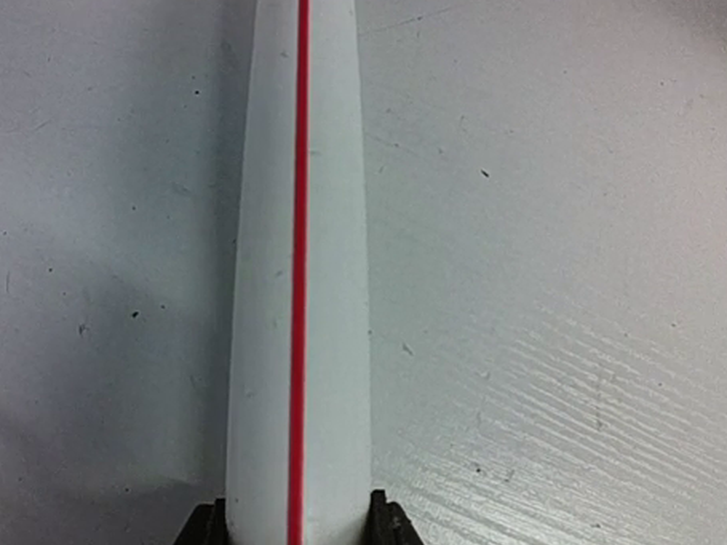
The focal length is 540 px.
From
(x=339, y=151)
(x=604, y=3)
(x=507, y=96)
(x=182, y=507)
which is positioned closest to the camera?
(x=182, y=507)

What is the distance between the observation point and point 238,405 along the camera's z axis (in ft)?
0.340

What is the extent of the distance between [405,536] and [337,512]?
1.9 centimetres

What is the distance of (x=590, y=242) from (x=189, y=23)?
5.12 inches

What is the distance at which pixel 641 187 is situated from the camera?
0.141 metres

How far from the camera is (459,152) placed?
0.138 metres

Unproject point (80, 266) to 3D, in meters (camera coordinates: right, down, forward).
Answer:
(-0.067, -0.001, 0.117)

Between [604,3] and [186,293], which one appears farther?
[604,3]

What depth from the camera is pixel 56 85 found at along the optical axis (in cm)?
13.4

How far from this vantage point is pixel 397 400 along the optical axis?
11.4 cm

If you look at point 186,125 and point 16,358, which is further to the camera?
point 186,125

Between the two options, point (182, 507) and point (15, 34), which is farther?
point (15, 34)

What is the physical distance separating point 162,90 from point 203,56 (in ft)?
0.053

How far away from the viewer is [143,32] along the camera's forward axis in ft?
0.470

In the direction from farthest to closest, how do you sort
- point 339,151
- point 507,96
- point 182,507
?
point 507,96 → point 339,151 → point 182,507

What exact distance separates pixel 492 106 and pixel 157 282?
0.100 meters

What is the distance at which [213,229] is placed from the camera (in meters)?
0.123

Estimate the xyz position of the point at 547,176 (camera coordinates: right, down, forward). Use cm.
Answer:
(4.9, -2.5, 13.8)

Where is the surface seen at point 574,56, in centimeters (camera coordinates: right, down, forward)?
(6.9, -6.7, 15.6)

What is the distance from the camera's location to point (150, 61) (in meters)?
0.139

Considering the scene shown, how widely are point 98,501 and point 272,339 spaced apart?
52 millimetres

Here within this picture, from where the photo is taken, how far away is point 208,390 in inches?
4.36
